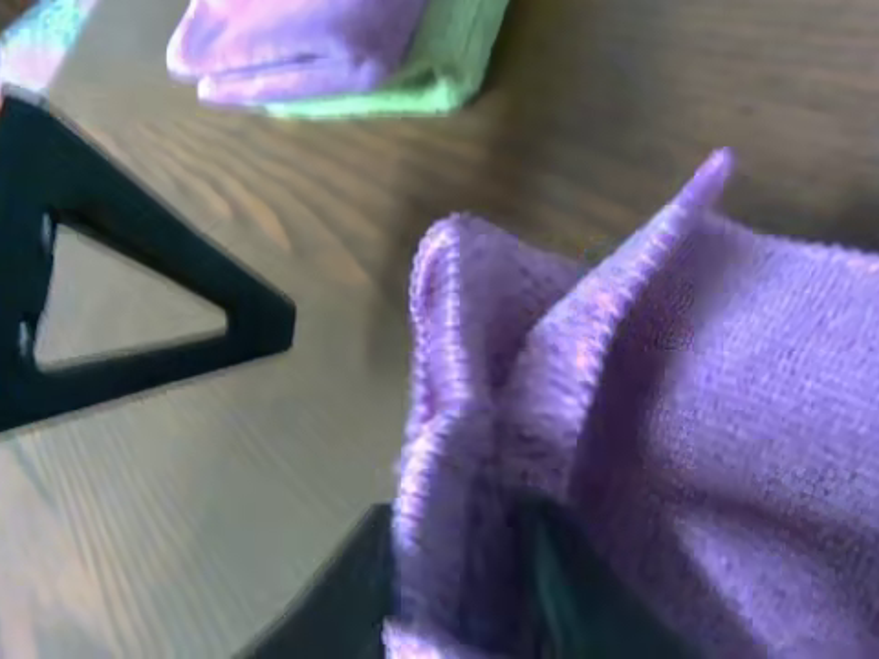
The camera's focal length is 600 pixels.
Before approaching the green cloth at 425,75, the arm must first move 0.5 inches to the left and 2.5 inches up.
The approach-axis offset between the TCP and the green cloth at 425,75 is 7.0 inches.
